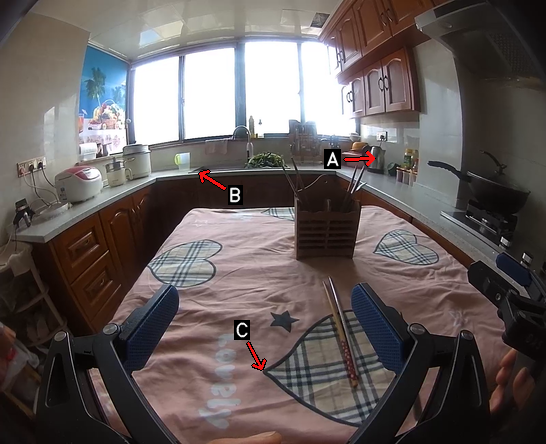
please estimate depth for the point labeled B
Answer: 1.49 meters
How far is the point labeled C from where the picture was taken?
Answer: 0.22 meters
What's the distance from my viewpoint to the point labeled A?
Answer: 1.47 meters
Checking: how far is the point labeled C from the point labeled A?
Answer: 1.69 meters
